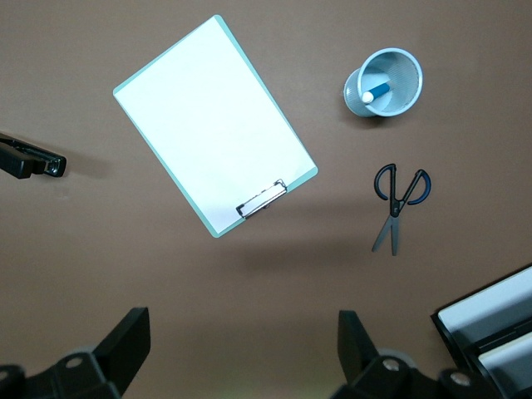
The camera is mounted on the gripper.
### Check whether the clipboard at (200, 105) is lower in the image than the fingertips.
No.

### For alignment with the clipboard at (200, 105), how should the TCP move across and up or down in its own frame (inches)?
3.9 inches to the left, 6.9 inches up.

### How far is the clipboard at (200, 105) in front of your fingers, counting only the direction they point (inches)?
15.8 inches.

